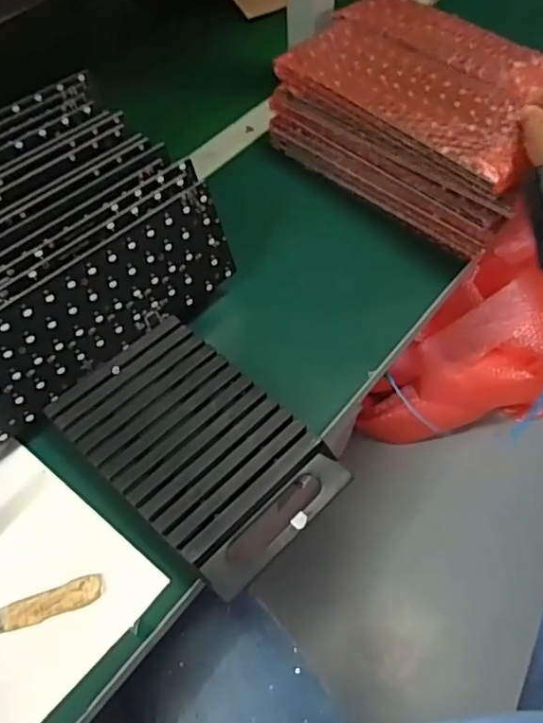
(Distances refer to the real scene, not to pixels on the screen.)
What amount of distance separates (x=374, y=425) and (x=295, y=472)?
81.1cm

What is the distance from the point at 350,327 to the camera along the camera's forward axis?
2.024ft

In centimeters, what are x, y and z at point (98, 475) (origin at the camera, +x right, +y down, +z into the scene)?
(-13.1, 8.9, 46.3)

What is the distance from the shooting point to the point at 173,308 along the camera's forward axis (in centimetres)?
54.4

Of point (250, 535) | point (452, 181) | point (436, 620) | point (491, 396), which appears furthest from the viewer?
point (491, 396)

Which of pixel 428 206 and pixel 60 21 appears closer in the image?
pixel 428 206

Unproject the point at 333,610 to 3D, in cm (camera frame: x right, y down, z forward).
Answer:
(11.6, 46.9, 108.0)

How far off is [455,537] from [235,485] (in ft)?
2.899

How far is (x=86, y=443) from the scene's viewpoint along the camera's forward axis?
1.555 feet

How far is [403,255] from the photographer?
61.1 centimetres

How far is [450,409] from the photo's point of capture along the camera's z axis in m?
1.259

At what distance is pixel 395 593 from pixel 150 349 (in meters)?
0.843

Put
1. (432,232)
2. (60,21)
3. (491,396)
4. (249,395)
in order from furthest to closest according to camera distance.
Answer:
(491,396), (60,21), (432,232), (249,395)

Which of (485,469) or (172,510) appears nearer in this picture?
(172,510)

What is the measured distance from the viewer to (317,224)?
62.4 cm

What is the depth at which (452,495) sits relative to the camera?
1.217m

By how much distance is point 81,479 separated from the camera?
47.5 centimetres

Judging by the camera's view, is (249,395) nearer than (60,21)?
Yes

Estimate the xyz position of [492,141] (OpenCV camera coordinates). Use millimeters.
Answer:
(201, -198, 539)

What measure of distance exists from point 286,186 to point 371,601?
2.705ft

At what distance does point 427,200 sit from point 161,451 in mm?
366

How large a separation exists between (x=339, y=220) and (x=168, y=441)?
0.298 m

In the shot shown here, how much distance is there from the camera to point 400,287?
606 mm
